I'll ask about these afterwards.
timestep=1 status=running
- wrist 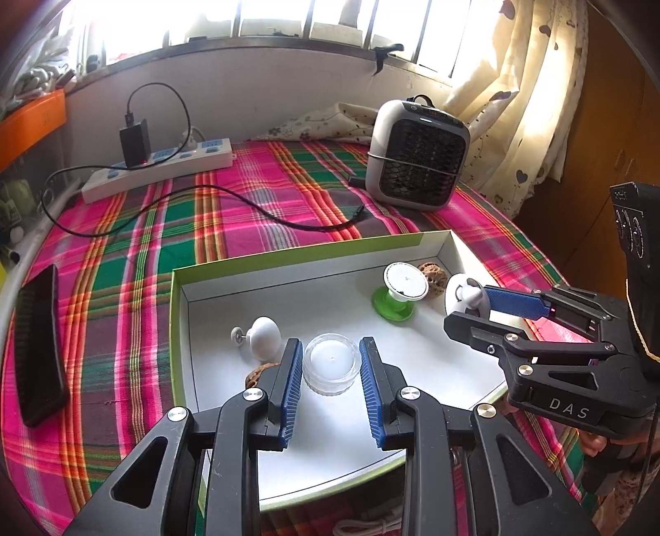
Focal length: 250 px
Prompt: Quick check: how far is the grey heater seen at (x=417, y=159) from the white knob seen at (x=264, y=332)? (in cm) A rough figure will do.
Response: Approx. 24 centimetres

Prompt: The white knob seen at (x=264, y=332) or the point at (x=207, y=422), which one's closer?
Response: The point at (x=207, y=422)

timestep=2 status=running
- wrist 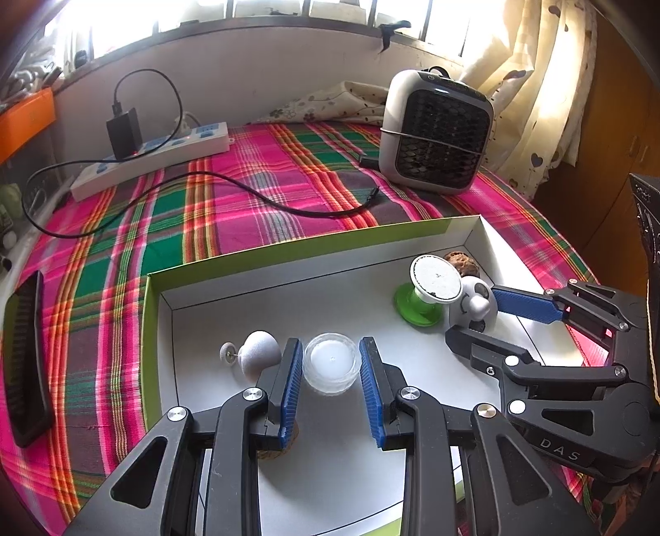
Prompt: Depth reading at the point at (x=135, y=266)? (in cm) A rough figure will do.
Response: Approx. 15 centimetres

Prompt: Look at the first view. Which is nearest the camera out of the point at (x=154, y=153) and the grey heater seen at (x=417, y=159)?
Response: The grey heater seen at (x=417, y=159)

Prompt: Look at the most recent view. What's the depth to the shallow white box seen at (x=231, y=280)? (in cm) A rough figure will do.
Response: Approx. 14 centimetres

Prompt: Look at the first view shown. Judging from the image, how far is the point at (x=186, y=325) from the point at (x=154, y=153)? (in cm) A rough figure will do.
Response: Approx. 34 centimetres

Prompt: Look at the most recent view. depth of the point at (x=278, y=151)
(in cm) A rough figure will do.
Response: Approx. 29 centimetres

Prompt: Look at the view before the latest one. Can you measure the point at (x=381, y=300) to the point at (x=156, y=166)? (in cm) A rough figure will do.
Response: Approx. 34 centimetres

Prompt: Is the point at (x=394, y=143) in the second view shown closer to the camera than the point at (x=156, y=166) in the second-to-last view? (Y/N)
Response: Y

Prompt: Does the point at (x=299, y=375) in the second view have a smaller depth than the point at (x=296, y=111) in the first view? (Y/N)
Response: Y

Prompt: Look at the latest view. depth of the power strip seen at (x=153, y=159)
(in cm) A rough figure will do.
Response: Approx. 24 centimetres

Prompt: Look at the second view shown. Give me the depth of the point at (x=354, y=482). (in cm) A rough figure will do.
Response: Approx. 9 centimetres

